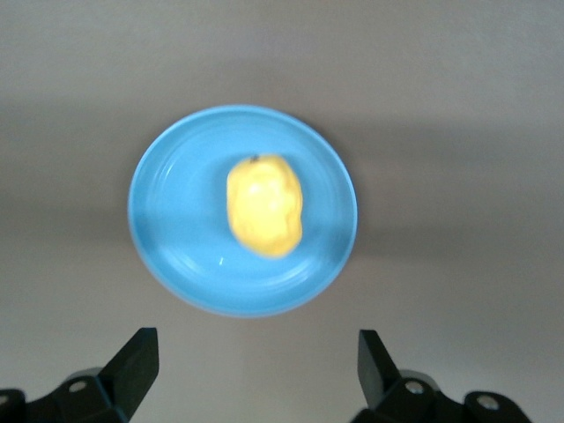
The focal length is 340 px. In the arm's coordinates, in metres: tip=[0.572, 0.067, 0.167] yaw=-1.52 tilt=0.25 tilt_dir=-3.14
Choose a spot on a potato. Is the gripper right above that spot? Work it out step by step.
Potato: at (265, 205)
Spot straight below the gripper: (270, 234)
Gap right in the picture ≈ -0.004 m
Gap up in the picture ≈ 0.026 m
Picture right, in the arm's axes = (cos(yaw), sin(yaw)) = (cos(-1.52), sin(-1.52)) = (0.051, -0.999)
Picture up, in the arm's axes = (-sin(yaw), cos(yaw)) = (0.999, 0.051)
Move = gap right × picture right + gap up × picture up = -0.004 × (0.051, -0.999) + 0.026 × (0.999, 0.051) = (0.026, 0.005) m
Target = tip + move = (0.572, 0.067) + (0.026, 0.005) = (0.598, 0.072) m
Length of the move = √(0.026² + 0.005²) = 0.026 m
Lined up (within 0.02 m)? 0.026 ≥ 0.02, so no
